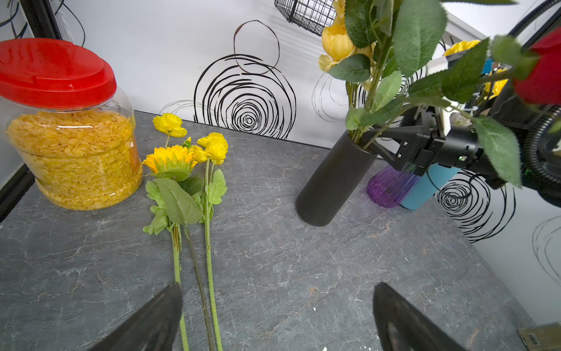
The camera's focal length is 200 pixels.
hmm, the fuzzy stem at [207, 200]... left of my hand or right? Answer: left
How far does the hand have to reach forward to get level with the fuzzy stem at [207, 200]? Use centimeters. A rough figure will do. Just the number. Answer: 26
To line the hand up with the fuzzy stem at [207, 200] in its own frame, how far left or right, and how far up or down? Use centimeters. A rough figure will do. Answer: left 14, then down 12
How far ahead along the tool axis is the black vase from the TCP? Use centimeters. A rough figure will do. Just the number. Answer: 27
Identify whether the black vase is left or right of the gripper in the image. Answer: right
